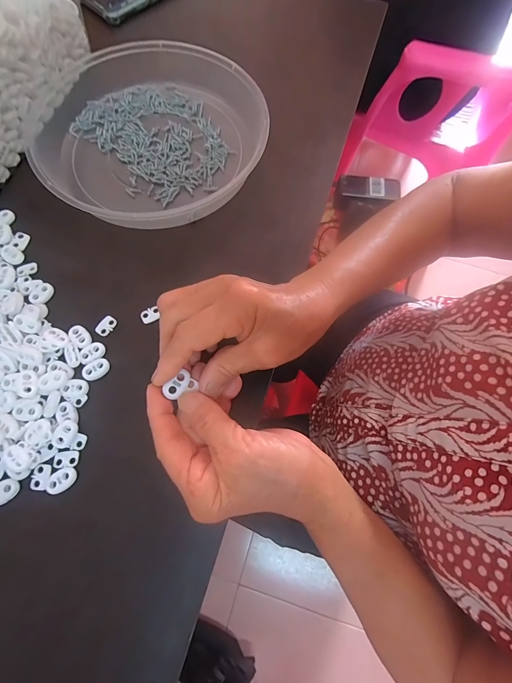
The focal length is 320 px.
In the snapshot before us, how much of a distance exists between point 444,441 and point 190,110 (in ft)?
1.39

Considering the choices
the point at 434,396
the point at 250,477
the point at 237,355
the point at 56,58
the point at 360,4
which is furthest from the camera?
the point at 360,4

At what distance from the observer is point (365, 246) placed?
0.861 ft

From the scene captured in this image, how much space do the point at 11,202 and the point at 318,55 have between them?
40.5cm

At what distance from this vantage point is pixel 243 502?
7.22 inches

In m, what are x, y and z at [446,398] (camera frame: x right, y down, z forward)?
(0.138, 0.041, 0.230)

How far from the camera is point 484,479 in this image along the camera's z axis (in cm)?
19.5

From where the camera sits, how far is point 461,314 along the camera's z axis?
0.805 ft

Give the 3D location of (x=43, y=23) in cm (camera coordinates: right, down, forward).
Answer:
(-21.1, -31.6, 31.6)

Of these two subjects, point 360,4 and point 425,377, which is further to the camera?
point 360,4

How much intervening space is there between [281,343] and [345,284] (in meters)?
0.08

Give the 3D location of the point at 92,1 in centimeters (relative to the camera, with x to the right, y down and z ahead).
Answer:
(-21.5, -44.6, 41.7)

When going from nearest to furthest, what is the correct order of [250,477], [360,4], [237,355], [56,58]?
[250,477] → [237,355] → [56,58] → [360,4]

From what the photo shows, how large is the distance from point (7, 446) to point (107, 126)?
0.34m

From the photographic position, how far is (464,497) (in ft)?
0.66

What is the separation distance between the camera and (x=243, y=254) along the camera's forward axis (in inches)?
12.70

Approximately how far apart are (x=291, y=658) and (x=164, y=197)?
120.0 cm

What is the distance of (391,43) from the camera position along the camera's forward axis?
0.67 meters

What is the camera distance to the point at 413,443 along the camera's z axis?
251 millimetres

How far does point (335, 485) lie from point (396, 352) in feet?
0.55

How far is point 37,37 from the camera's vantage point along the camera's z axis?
31.6 centimetres

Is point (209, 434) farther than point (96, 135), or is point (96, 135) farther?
point (96, 135)

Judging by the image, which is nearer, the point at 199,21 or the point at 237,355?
the point at 237,355
